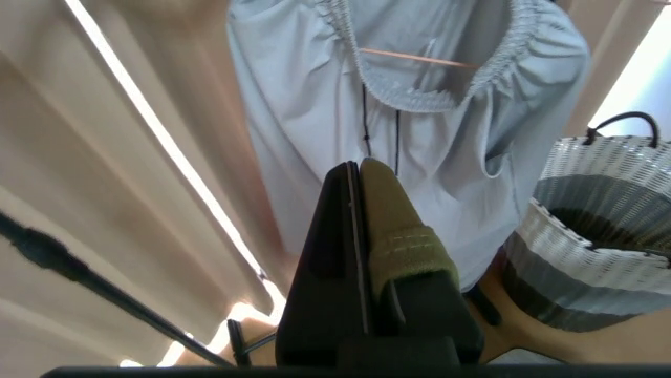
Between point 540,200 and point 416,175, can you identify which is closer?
point 416,175

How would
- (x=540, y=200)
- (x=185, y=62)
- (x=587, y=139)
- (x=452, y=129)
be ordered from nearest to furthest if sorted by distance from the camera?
(x=452, y=129)
(x=185, y=62)
(x=587, y=139)
(x=540, y=200)

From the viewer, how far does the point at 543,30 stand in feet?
1.036

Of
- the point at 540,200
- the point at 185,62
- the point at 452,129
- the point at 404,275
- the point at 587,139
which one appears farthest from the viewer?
the point at 540,200

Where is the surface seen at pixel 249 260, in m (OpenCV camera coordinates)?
(-0.217, 0.191, 0.926)

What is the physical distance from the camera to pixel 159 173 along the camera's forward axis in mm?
612

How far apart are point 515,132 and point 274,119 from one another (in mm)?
341

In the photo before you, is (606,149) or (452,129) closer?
(452,129)

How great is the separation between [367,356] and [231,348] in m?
1.199

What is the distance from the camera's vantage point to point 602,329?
1.029m

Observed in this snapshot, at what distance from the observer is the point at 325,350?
68mm

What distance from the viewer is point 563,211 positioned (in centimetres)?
111.4

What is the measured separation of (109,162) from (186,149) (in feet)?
0.521

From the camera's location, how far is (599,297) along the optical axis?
0.828 m

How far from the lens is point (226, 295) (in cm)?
112.9

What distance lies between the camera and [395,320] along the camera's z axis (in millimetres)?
72

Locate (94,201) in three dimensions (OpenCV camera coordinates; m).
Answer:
(-0.420, 0.021, 0.619)

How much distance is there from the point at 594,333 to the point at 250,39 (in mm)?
1237

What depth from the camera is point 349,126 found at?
1.643ft

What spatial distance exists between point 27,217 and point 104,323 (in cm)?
45.0

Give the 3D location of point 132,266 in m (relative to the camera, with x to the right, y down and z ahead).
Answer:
(-0.423, 0.165, 0.742)

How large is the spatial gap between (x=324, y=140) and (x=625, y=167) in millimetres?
880

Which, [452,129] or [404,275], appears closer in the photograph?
[404,275]
